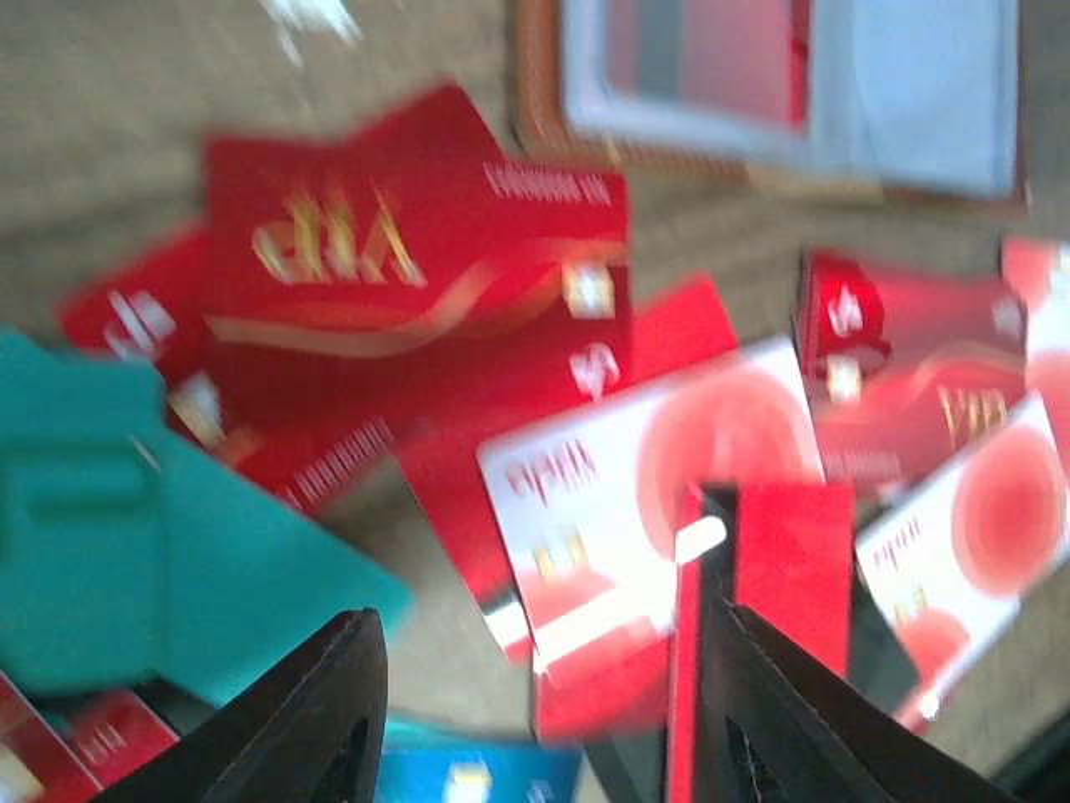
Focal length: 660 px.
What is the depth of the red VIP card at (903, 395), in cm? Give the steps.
Physical size ≈ 6.1 cm
Endpoints: (889, 488), (923, 275)
Apparent size = √((923 - 889)² + (488 - 275)²) = 216 px
Depth = focal length × physical size / apparent size = 660 × 6.1 / 216 = 18.6 cm
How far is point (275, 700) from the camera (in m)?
0.066
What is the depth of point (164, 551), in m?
0.113
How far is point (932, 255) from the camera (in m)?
0.187
